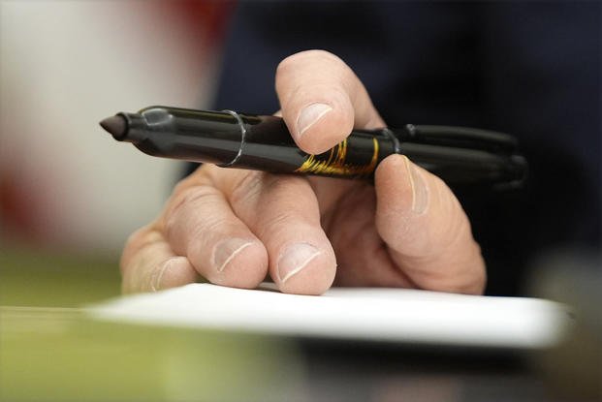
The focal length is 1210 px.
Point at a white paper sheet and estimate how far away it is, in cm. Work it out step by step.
Pixel: (351, 315)
Endpoints: (91, 307), (568, 323)
Span in pixels = sqrt((568 - 91)**2 + (323 - 307)**2) = 477 px
Real span ~ 12.1 cm
Distance from the camera = focal length * real span / span in pixels = 1210 * 12.1 / 477 = 30.7 cm
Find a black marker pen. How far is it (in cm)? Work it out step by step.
Pixel: (335, 162)
Endpoints: (103, 127), (524, 162)
Span in pixels = sqrt((524 - 103)**2 + (162 - 127)**2) = 422 px
Real span ~ 13.7 cm
Distance from the camera = focal length * real span / span in pixels = 1210 * 13.7 / 422 = 39.3 cm
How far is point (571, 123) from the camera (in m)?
0.511
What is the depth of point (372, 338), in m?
0.283
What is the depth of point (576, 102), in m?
0.509
